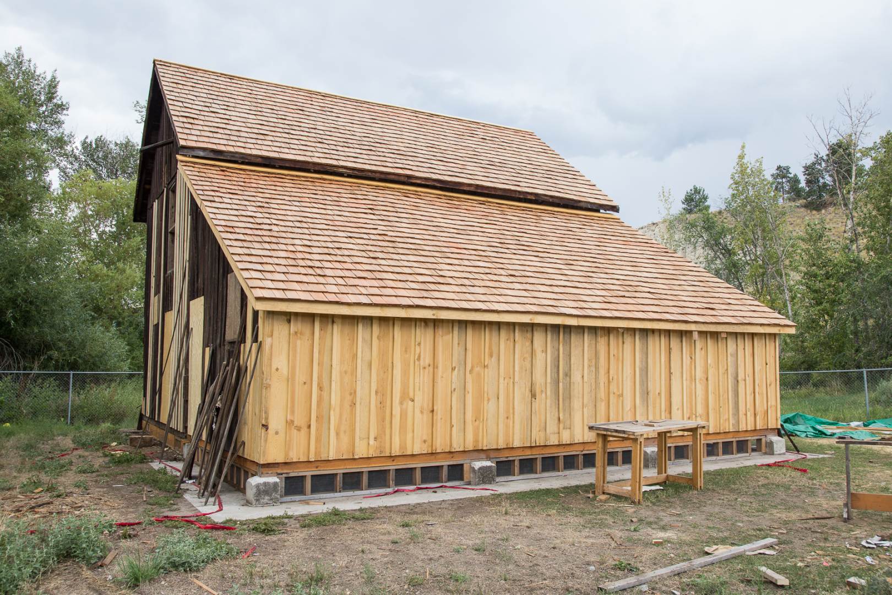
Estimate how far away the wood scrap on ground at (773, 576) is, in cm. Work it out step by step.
Opposite edges: (757, 568), (789, 585)
True span: about 28.0 cm
Span in the image = sqrt((789 - 757)^2 + (585 - 568)^2) = 36 px
Focal length: about 680 px
Distance = focal length * true span / span in the image = 680 * 28.0 / 36 = 528.9 cm
